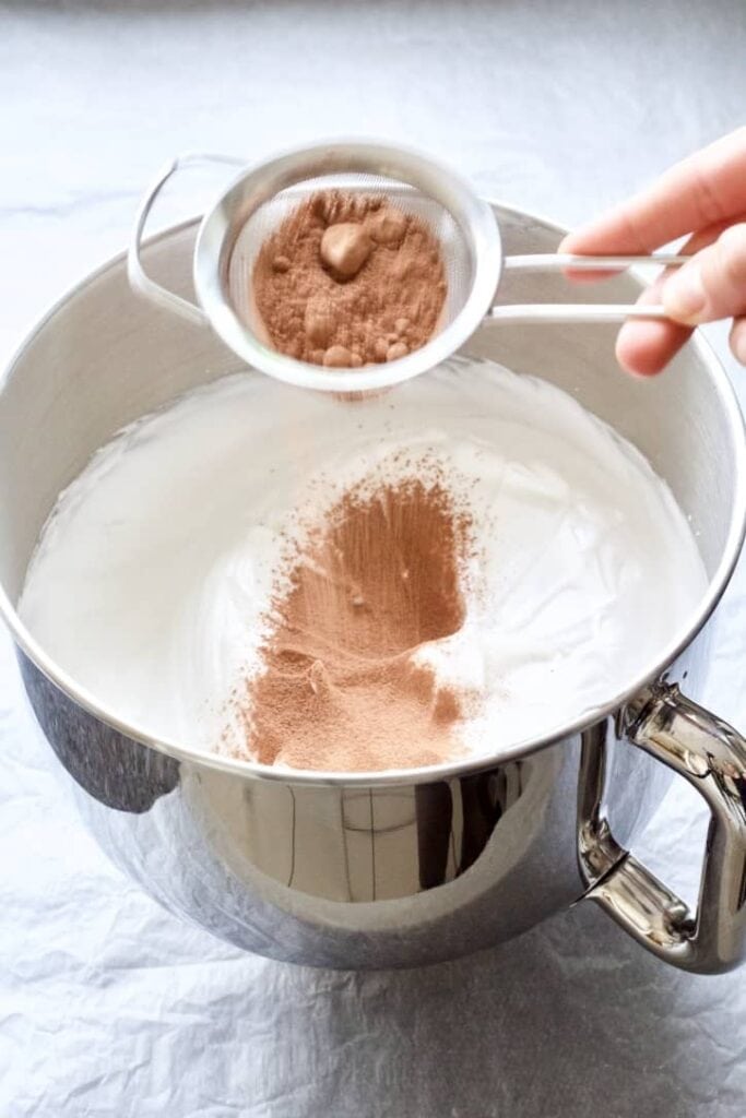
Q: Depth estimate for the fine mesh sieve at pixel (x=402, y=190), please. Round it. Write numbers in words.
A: fifty-eight centimetres
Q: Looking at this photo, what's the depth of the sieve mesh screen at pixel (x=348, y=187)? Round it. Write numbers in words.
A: fifty-eight centimetres
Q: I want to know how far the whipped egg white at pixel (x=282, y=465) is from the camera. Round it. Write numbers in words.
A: sixty-six centimetres
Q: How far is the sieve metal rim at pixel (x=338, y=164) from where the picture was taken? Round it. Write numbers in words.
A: fifty-eight centimetres
